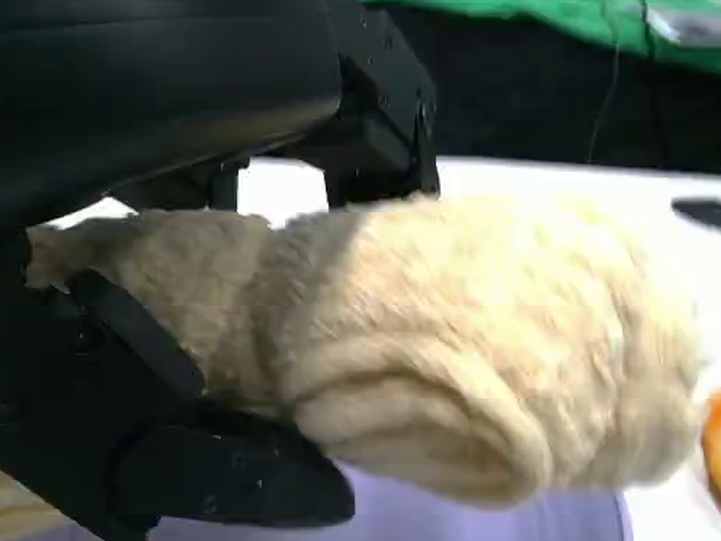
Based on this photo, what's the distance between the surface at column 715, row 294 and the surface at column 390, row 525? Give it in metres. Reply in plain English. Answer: Just about 0.264 m.
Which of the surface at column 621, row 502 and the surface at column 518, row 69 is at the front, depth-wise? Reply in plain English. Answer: The nearer one is the surface at column 621, row 502.
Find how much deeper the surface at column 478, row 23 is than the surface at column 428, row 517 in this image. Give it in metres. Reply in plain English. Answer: About 0.482 m.
